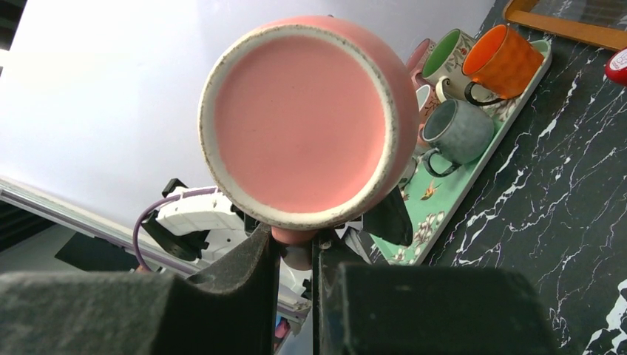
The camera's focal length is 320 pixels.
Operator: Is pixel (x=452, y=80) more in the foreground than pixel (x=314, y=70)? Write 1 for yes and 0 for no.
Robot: 0
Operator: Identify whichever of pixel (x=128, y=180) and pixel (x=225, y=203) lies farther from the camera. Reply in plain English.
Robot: Pixel (x=128, y=180) is the farther one.
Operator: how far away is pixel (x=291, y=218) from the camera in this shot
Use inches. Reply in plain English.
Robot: Pixel (x=291, y=218) sits about 3.6 inches away.
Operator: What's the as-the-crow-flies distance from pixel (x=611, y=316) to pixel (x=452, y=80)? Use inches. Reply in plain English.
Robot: Around 16.6 inches.
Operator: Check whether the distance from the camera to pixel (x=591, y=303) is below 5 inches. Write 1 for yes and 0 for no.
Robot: 0
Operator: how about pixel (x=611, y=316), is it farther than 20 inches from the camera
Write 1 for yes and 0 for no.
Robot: 0
